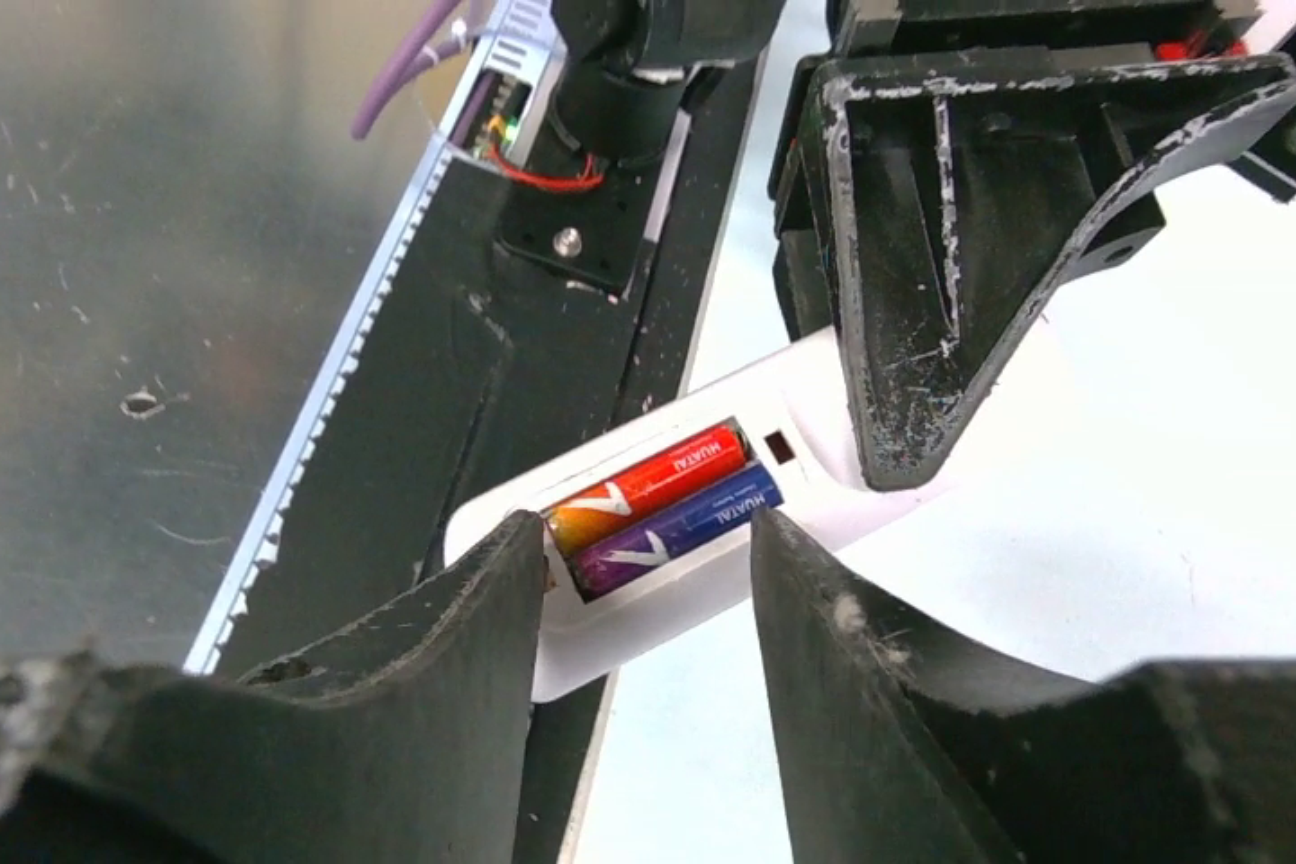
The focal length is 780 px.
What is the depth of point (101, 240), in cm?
33.1
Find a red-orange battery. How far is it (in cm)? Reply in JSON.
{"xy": [677, 472], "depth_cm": 15.7}
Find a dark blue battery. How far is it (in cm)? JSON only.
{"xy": [719, 508], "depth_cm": 15.5}
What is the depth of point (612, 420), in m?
0.380
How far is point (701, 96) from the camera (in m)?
0.440
